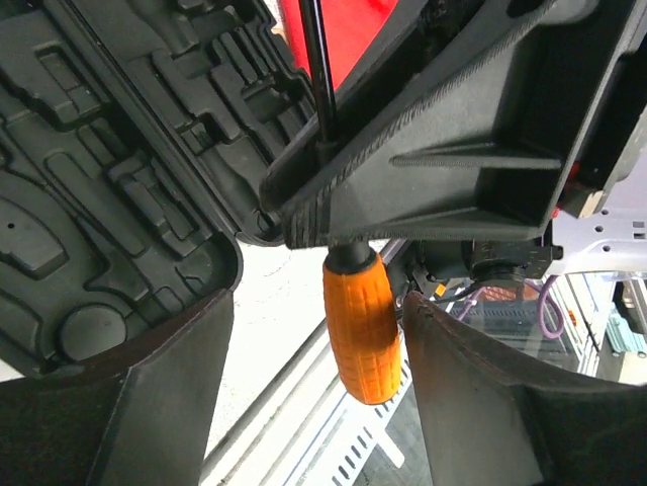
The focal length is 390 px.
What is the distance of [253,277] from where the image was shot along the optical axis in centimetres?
33.2

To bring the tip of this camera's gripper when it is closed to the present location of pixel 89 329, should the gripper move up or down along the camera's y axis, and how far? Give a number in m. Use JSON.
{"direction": "down", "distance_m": 0.030}

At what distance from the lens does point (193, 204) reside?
273 mm

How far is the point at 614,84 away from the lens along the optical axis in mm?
105

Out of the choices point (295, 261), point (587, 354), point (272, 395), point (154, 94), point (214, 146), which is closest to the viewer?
point (154, 94)

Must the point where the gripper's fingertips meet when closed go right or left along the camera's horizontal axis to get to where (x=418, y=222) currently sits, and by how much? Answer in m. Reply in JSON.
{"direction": "right", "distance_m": 0.031}

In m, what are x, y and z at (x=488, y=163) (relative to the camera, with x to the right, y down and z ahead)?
(0.044, -0.023, 0.106)

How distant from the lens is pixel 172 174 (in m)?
0.266

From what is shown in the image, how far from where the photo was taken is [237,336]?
0.317 meters

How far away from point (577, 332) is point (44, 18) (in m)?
0.926

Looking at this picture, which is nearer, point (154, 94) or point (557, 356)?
point (154, 94)

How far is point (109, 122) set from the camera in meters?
0.264

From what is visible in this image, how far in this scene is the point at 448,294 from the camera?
0.512 metres

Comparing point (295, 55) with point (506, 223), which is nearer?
point (506, 223)

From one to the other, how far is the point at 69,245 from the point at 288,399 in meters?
0.209

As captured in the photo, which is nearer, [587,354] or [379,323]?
[379,323]

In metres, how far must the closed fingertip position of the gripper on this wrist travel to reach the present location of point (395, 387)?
0.046

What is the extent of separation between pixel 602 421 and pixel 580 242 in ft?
1.165

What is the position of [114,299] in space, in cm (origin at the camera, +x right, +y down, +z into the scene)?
(-13.6, 3.3, 25.1)

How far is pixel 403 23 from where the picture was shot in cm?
11.2

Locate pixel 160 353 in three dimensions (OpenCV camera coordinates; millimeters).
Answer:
(-36, 23, 86)

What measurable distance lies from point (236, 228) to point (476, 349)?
0.757ft

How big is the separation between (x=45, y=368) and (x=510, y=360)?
0.235 meters

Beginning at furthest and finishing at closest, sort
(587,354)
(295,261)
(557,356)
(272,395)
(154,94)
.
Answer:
(587,354), (557,356), (295,261), (272,395), (154,94)

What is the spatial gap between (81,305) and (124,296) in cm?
2.5

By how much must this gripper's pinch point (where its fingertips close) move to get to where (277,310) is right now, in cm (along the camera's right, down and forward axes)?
(-3.8, 3.6, 19.5)

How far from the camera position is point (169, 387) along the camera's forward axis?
8.8cm
